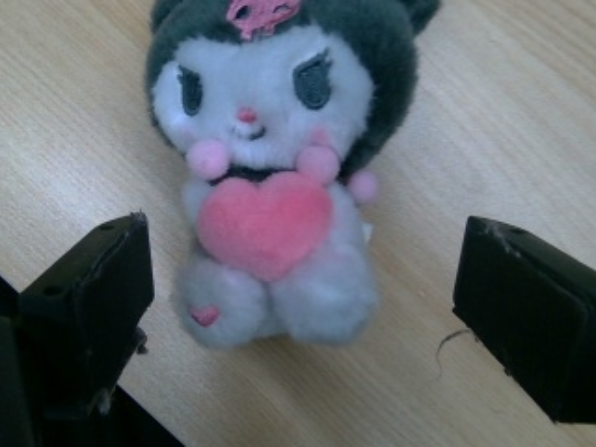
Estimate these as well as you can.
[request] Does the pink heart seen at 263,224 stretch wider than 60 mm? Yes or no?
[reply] No.
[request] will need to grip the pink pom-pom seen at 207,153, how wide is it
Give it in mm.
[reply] Around 11 mm.
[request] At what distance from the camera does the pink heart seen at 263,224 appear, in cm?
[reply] Around 9.3 cm.
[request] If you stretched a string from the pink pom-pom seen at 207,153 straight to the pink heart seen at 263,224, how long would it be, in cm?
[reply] Around 2.4 cm.
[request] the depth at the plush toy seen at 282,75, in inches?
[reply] Around 3.7 in.
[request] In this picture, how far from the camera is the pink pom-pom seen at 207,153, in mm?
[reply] Around 101 mm.
